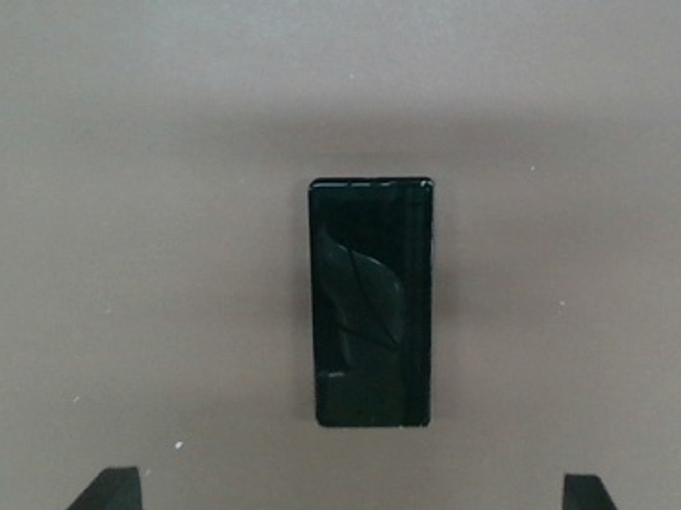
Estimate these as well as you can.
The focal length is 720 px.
Operator: Along the viewing direction, how far away is point x=495, y=12? Reply in plain English.
Robot: In camera coordinates, point x=495, y=12 has a depth of 379 mm.
Operator: what depth is point x=398, y=509 at
Reply in plain English.
Robot: Point x=398, y=509 is at a depth of 478 mm.
Operator: distance camera point x=17, y=6
Reply in plain English.
Robot: Seen from the camera, point x=17, y=6 lies at a depth of 389 mm.
Operator: What is the distance between the camera and point x=47, y=352? Reply in plain English.
Robot: Measured from the camera, point x=47, y=352 is 450 mm away.
Operator: Estimate the camera's range to point x=206, y=17. Reply in plain English.
Robot: In this image, the depth of point x=206, y=17 is roughly 387 mm.
Operator: What is the distance between the camera and point x=391, y=379? Reply in plain English.
Robot: The z-distance from the camera to point x=391, y=379 is 436 mm.
